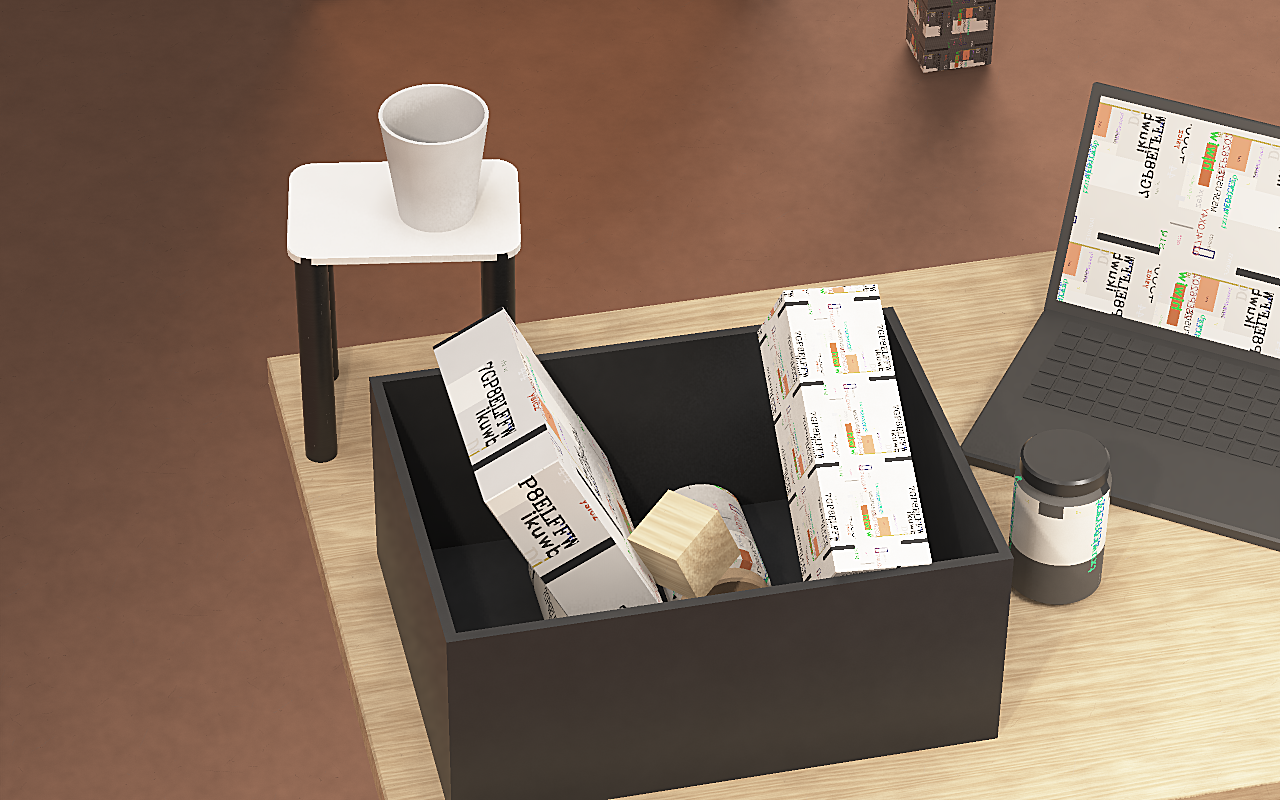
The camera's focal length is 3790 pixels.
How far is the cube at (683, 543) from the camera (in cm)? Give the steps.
Real size ≈ 6.7 cm
Edge pixels: (648, 514), (721, 575)
Size in pixels = √((721 − 648)² + (575 − 514)²) = 95 px
Depth = focal length × real size / size in pixels = 3790 × 6.7 / 95 = 267.3 cm
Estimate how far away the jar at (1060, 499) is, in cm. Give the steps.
Real size ≈ 13.3 cm
Edge pixels: (1049, 604), (1068, 429)
Size in pixels = √((1068 − 1049)² + (604 − 429)²) = 176 px
Depth = focal length × real size / size in pixels = 3790 × 13.3 / 176 = 286.4 cm
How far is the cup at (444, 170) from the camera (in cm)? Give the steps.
Real size ≈ 11.2 cm
Edge pixels: (427, 84), (456, 228)
Size in pixels = √((456 − 427)² + (228 − 84)²) = 147 px
Depth = focal length × real size / size in pixels = 3790 × 11.2 / 147 = 288.8 cm
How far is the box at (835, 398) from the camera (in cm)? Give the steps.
Real size ≈ 21.0 cm
Edge pixels: (815, 288), (867, 571)
Size in pixels = √((867 − 815)² + (571 − 288)²) = 288 px
Depth = focal length × real size / size in pixels = 3790 × 21.0 / 288 = 276.4 cm
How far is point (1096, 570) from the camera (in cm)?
283.5
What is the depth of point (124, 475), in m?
4.40
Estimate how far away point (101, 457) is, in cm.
442.8
